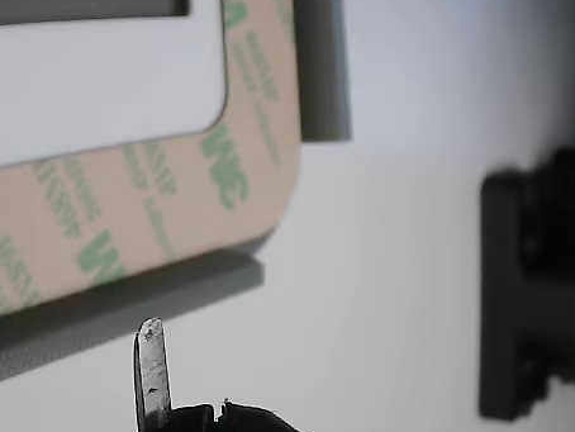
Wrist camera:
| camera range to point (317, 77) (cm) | 25.6 |
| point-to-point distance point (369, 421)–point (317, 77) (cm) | 15.2 |
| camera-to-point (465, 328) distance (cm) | 43.1 |
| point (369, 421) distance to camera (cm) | 34.3 |
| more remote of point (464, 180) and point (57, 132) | point (464, 180) |
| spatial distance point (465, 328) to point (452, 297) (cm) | 2.6 |
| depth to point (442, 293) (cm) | 40.4 |
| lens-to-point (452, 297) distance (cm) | 41.5 |
